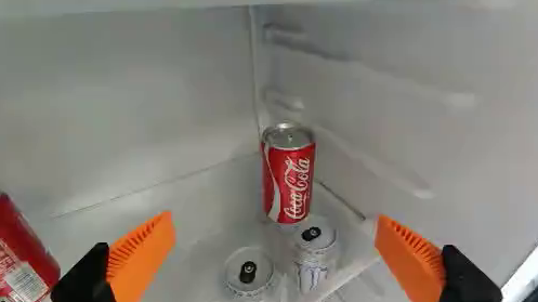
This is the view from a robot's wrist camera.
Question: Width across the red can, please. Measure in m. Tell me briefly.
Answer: Around 0.053 meters across.

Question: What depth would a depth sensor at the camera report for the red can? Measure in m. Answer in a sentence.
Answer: It's 0.260 meters away.

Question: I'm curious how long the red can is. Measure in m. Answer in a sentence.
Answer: It's 0.112 meters long.

